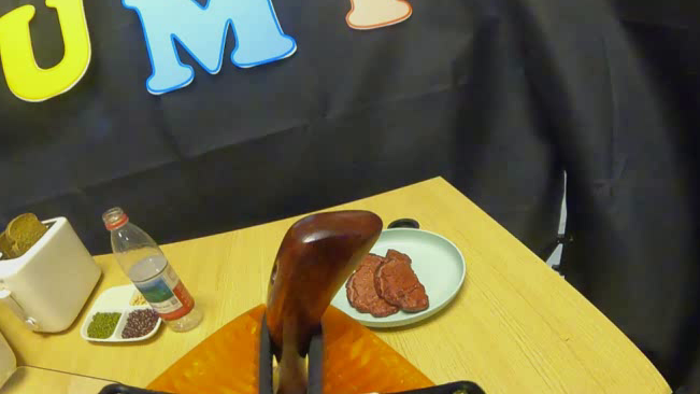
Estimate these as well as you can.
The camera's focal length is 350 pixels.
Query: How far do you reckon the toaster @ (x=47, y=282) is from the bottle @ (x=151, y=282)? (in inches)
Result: 9.7
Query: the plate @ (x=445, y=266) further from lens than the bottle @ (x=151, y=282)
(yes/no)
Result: Yes.
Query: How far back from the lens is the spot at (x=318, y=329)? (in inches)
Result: 4.4
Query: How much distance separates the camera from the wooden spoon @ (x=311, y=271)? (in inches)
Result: 3.6
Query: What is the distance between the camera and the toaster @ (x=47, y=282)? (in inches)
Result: 15.9
